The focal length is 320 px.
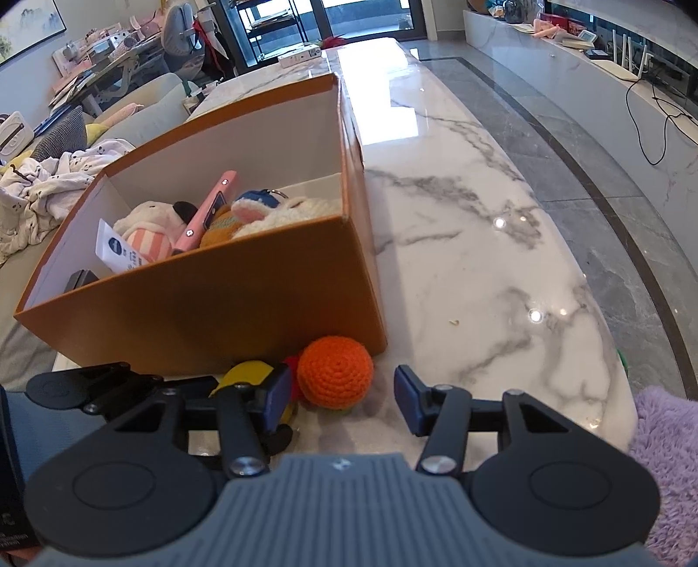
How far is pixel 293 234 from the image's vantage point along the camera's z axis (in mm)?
124

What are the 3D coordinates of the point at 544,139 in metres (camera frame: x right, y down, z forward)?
(0.728, -0.575, 0.935)

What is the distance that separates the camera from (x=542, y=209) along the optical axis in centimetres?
24.9

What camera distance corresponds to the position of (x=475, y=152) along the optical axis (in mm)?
313

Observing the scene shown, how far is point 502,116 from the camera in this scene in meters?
1.070

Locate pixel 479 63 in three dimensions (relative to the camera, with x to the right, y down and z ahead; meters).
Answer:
(0.822, -1.428, 1.501)

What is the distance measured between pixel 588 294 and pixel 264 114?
0.317m

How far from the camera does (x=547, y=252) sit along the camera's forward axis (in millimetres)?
222

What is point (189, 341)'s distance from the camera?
0.185 metres

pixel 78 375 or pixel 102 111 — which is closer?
pixel 78 375

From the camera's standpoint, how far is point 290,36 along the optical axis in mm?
2003

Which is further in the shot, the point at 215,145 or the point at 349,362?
the point at 215,145

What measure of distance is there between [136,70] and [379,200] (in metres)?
2.053

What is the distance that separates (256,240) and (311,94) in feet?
0.682

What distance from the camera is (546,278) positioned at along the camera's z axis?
210mm

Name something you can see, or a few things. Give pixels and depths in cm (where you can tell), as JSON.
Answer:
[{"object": "purple fuzzy cloth", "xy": [668, 458]}, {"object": "marble table", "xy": [480, 244], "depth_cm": 24.2}, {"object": "orange crocheted ball", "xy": [337, 371], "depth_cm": 15.9}, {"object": "box", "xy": [210, 301], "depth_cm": 15.5}, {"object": "pink case", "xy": [205, 210], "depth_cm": 25.4}]

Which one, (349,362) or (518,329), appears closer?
(349,362)

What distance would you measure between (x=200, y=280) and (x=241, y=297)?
22 mm
